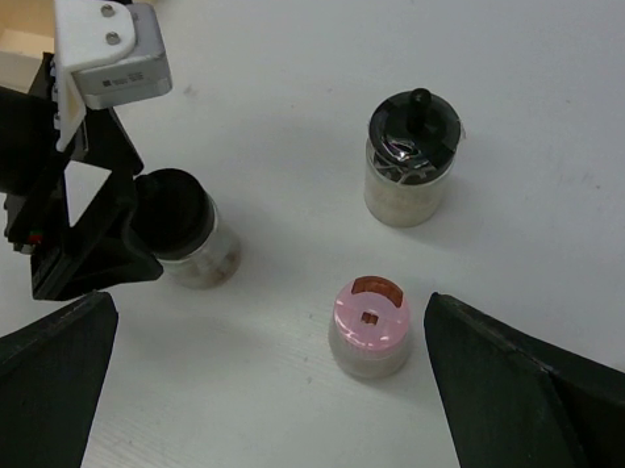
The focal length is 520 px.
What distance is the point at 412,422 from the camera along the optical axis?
393mm

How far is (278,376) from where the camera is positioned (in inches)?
16.18

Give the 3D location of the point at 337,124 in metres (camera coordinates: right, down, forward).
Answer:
(0.023, -0.102, 0.485)

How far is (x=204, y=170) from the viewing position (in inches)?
18.91

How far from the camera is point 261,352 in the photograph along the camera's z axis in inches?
16.47

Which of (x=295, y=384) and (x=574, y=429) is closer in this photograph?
(x=574, y=429)

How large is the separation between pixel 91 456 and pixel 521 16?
550 millimetres

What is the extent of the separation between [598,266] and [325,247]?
213mm

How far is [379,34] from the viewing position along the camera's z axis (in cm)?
51.6

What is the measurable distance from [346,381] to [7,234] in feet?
0.86

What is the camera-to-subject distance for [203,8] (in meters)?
0.55

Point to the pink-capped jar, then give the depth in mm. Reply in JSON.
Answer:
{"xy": [374, 327], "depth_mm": 315}

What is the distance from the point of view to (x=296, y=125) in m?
0.49

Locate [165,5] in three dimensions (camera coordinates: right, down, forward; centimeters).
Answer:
(-16.2, -25.1, 55.4)

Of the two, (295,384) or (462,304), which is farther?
(295,384)

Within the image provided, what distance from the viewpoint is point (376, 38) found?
514 millimetres

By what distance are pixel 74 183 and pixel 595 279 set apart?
464 millimetres

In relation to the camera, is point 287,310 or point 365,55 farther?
point 365,55
